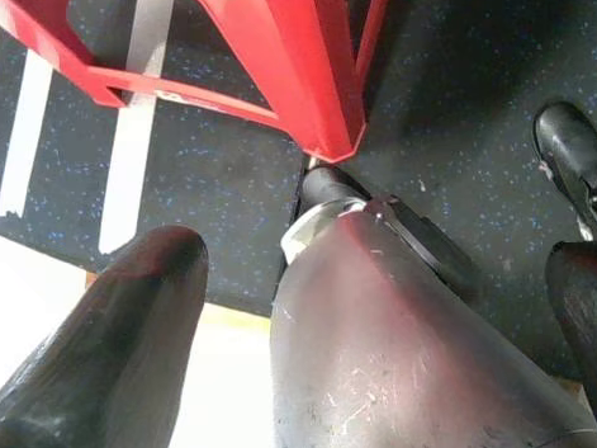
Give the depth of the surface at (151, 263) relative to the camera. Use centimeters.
7.9 centimeters

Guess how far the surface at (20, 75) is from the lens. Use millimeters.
670 millimeters

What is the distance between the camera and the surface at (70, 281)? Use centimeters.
65.7 centimeters

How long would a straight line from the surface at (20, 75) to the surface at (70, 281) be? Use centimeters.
26.9 centimeters

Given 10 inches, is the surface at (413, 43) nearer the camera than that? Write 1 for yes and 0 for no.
0

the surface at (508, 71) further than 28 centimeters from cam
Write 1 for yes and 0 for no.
1

